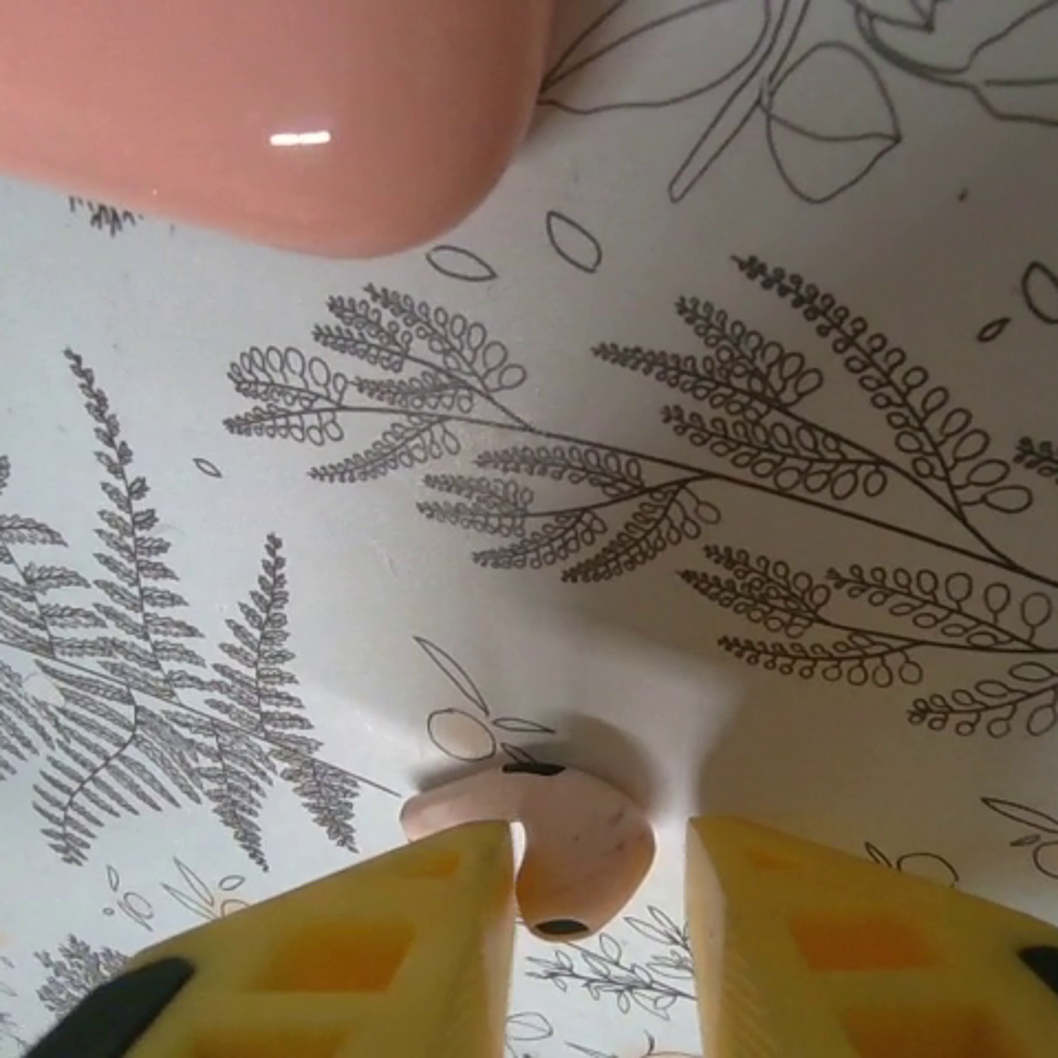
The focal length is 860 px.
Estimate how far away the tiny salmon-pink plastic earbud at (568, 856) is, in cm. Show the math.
Actual size ≈ 2.3 cm
Edges: (466, 778), (627, 901)
Apparent size = √((627 − 466)² + (901 − 778)²) = 203 px
Distance from the camera = focal length × actual size / apparent size = 860 × 2.3 / 203 = 9.7 cm
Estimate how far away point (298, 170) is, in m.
0.052
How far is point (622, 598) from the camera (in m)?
0.083
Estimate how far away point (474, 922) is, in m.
0.068
